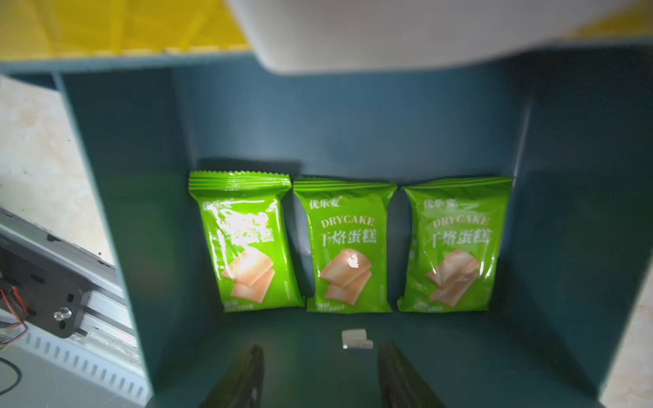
To line the gripper up with the green cookie packet at [236, 197], it needs to move 7.0 cm left.
Pointing the TCP at the green cookie packet at [236, 197] means moving it in the image up.
